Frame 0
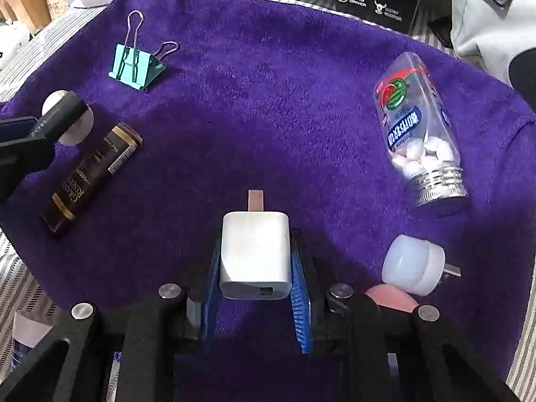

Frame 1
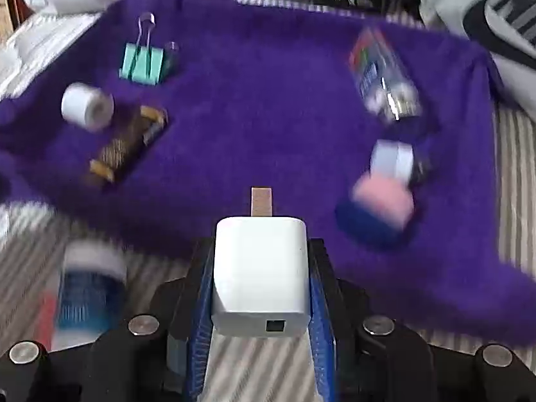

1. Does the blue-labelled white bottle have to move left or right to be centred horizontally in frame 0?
left
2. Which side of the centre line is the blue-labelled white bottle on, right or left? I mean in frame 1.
left
